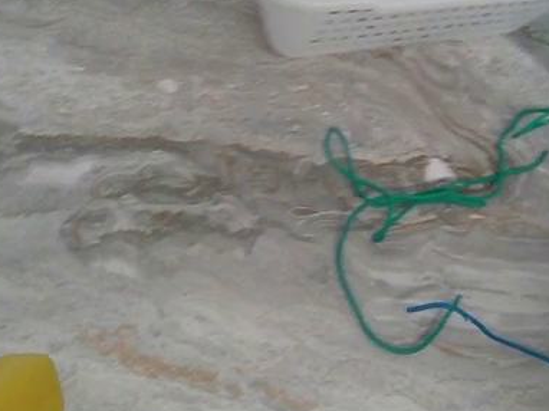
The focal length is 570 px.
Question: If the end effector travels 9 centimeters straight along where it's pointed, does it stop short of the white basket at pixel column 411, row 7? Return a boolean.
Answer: True

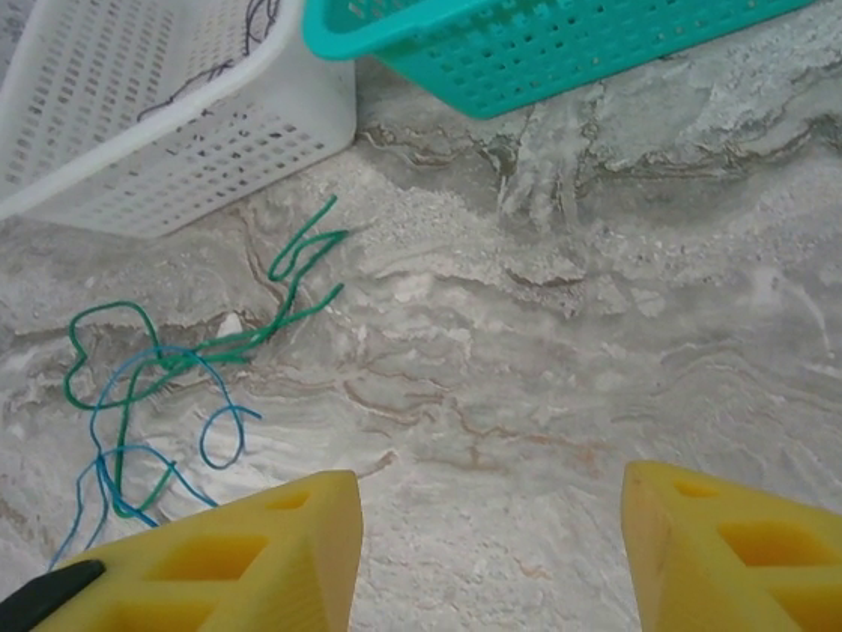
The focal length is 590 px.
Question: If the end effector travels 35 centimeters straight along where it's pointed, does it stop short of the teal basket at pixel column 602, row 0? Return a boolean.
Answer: False

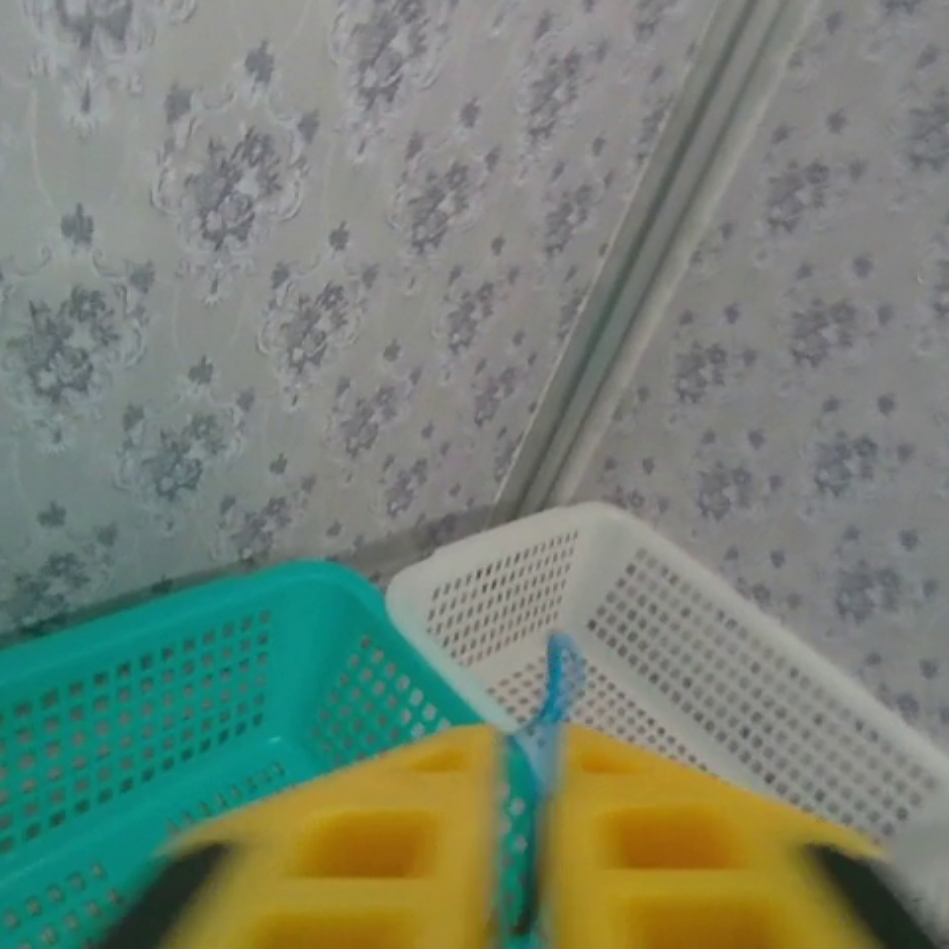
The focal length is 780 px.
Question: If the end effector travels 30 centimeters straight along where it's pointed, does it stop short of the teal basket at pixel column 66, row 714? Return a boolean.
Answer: False

